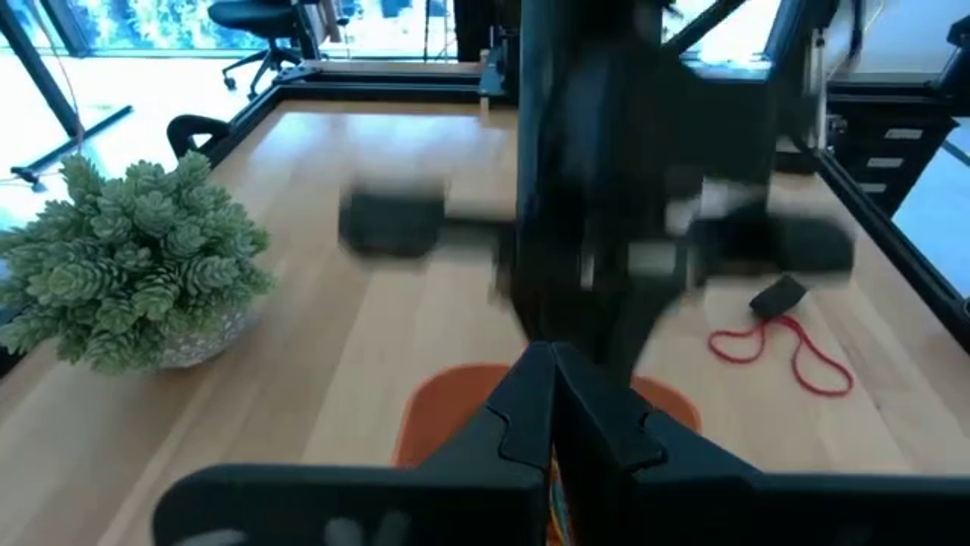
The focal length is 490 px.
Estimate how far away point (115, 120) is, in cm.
266.8
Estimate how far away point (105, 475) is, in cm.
29.6
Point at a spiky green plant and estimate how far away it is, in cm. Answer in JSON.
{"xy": [132, 270], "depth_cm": 27.8}
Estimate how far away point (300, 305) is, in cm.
40.6
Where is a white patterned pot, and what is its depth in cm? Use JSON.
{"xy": [193, 348], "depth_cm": 33.4}
